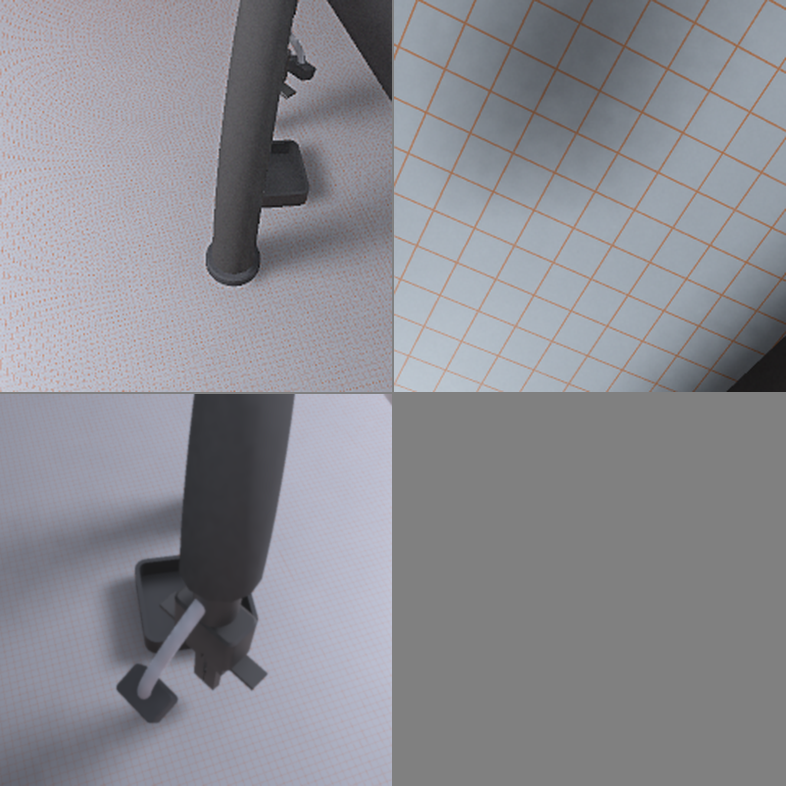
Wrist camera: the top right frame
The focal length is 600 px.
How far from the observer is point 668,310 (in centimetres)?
13.4

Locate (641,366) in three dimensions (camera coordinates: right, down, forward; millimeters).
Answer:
(12, 39, 139)

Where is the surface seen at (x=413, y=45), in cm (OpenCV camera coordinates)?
(-3.2, -2.7, 10.6)

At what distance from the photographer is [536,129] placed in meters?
0.114

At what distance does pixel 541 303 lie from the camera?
130 millimetres

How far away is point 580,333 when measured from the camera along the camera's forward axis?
0.134 metres

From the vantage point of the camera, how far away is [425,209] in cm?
11.9

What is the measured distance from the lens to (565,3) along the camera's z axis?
0.346 feet

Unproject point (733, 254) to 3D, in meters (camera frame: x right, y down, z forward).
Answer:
(0.030, 0.012, 0.129)

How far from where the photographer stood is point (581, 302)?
0.131 m

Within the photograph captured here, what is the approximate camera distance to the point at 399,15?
10.3 centimetres

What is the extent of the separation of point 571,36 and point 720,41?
0.027 meters

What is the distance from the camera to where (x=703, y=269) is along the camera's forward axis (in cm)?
13.0
